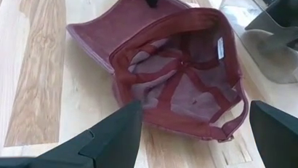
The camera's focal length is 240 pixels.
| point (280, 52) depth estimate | 45.5 centimeters. |
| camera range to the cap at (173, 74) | 33.5 centimeters. |
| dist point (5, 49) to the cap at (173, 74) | 21.6 centimeters. |
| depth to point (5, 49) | 30.8 centimeters. |
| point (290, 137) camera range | 7.2 centimeters. |
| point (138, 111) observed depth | 9.9 centimeters. |
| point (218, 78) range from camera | 32.4 centimeters. |
